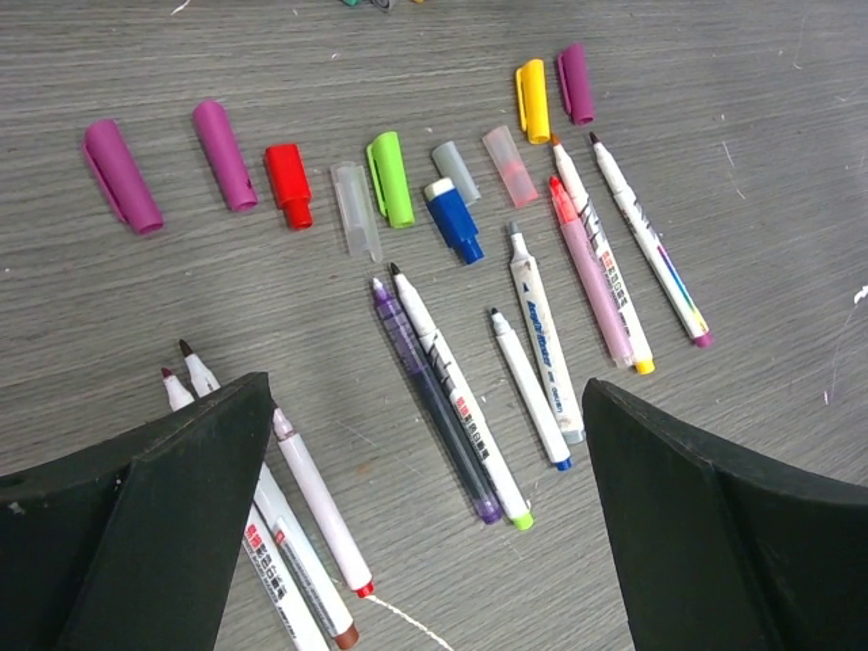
Prompt: width of the magenta cap at (x=110, y=159)?
Response: Side to side, the width of the magenta cap at (x=110, y=159) is about 0.016 m.

Prompt: width of the green cap at (x=384, y=152)?
Response: Side to side, the width of the green cap at (x=384, y=152) is about 0.016 m.

Prompt: How long is the magenta cap at (x=110, y=159) in reality?
Response: The span of the magenta cap at (x=110, y=159) along its longest direction is 0.043 m.

Prompt: Whats the length of the green cap at (x=384, y=152)
Response: The object referred to as the green cap at (x=384, y=152) is roughly 0.042 m long.

